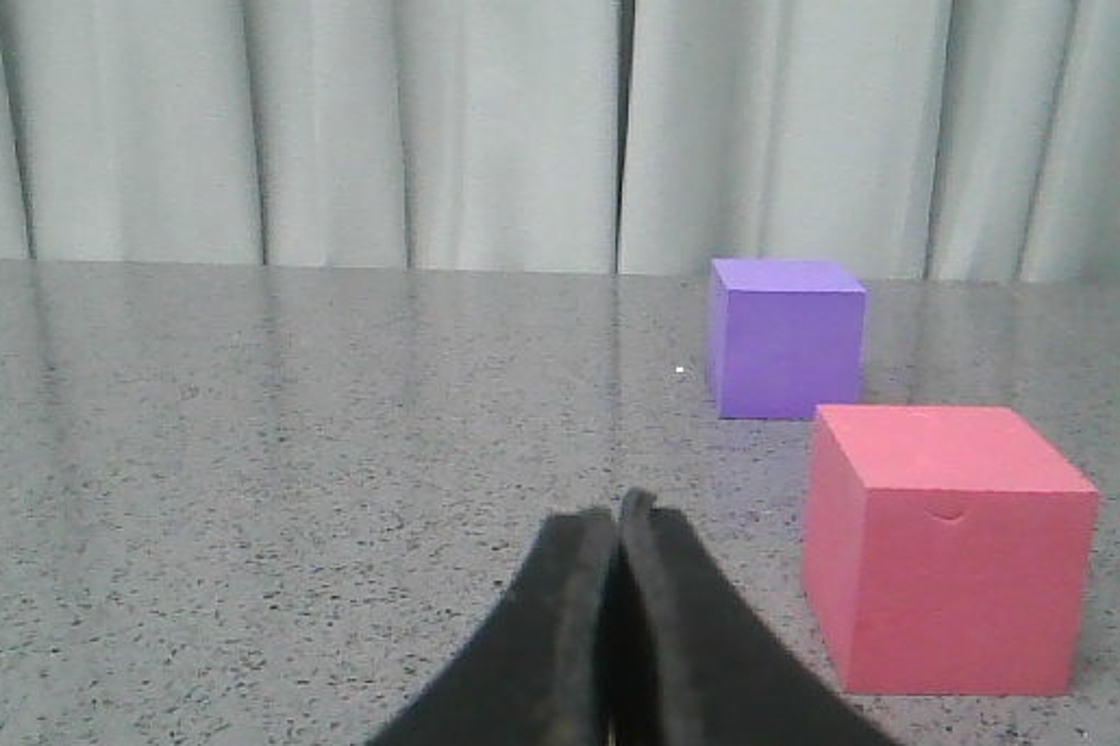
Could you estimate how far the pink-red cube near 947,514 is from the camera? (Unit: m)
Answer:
0.273 m
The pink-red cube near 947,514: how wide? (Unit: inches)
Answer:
3.2 in
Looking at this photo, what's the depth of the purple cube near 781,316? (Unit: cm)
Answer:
46.2 cm
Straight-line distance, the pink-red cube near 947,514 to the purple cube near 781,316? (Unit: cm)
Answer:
19.8 cm
